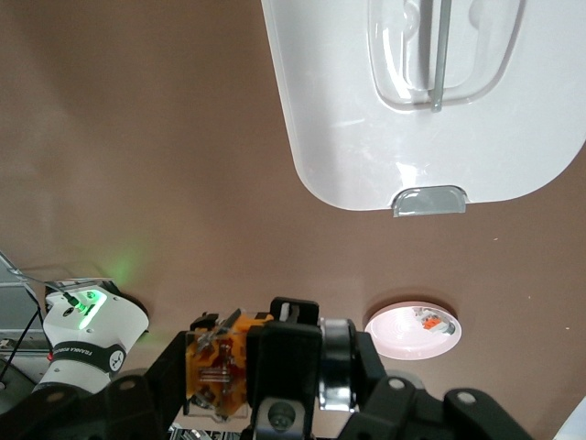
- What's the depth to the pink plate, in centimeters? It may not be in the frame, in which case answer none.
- about 71.0 centimetres
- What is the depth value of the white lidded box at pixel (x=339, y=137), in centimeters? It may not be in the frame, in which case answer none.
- about 29.8 centimetres
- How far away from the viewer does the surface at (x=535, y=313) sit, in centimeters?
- about 65.7 centimetres
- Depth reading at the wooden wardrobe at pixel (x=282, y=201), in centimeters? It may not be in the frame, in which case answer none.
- none
